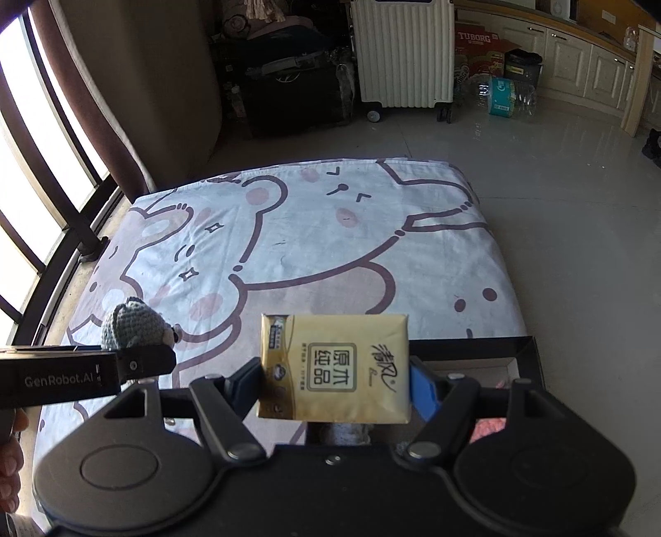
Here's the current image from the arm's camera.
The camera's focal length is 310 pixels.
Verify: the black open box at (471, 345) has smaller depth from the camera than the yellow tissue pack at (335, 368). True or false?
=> False
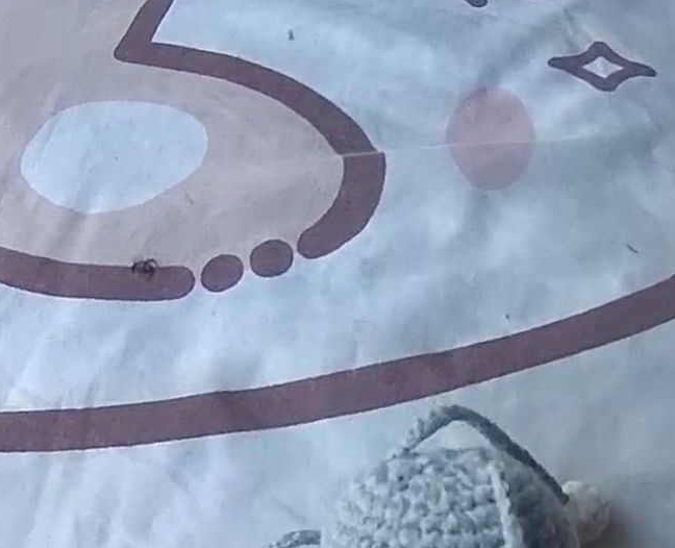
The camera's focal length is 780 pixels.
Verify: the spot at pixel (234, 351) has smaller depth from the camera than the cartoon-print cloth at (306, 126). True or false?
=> True
